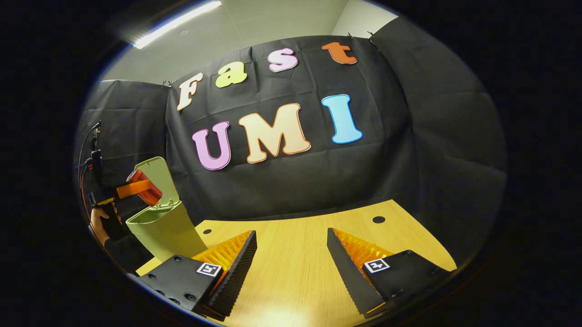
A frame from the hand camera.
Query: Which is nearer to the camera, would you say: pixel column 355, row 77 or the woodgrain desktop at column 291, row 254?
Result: The woodgrain desktop at column 291, row 254.
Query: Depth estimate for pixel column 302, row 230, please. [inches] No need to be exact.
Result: 25 inches.
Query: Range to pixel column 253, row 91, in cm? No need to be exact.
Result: 79 centimetres.
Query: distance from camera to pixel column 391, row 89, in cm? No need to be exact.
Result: 58 centimetres.
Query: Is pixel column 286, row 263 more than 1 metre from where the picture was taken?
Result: Nope.
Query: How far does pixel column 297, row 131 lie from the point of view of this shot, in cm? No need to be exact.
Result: 78 centimetres.
